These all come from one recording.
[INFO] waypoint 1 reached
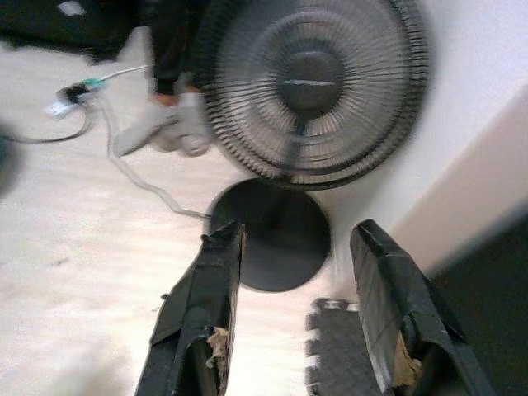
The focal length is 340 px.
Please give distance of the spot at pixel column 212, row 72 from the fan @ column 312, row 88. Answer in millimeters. 148mm.
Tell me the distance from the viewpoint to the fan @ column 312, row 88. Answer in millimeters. 484mm.
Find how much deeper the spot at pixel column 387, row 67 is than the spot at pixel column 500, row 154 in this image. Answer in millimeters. 109mm.
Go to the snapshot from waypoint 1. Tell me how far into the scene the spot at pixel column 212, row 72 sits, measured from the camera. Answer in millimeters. 493mm.
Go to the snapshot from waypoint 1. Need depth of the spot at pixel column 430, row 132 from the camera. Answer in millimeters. 467mm.
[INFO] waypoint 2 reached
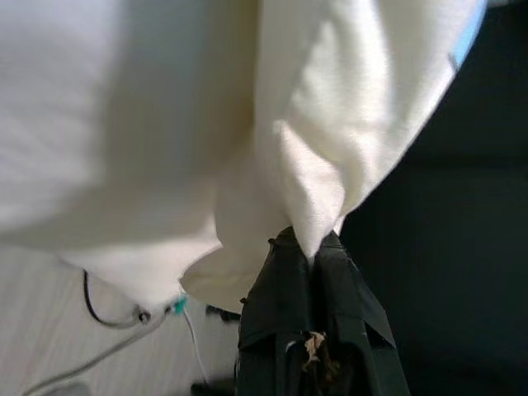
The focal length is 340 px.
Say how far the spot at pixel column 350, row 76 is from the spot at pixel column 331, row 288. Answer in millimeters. 43mm.
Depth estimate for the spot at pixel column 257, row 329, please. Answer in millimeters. 65mm.
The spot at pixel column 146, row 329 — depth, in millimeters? 768mm.
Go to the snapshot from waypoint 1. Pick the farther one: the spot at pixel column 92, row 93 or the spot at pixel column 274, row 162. The spot at pixel column 92, row 93.
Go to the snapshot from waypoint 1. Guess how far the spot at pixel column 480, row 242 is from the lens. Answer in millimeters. 506mm.
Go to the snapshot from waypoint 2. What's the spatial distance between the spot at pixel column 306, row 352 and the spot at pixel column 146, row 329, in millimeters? 808mm.
